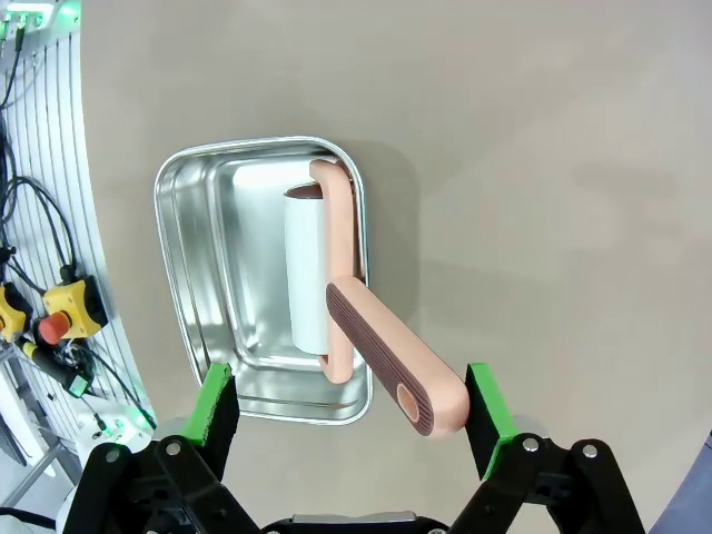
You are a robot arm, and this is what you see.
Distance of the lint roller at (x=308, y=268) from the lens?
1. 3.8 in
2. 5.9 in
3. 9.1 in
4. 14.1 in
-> 3
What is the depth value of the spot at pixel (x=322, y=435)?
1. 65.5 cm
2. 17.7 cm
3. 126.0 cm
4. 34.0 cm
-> 4
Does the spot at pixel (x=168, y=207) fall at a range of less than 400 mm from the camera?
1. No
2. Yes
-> 2
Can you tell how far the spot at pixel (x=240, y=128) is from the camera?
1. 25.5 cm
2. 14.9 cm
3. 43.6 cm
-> 1
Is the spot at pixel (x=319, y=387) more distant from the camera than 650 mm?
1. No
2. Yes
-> 1
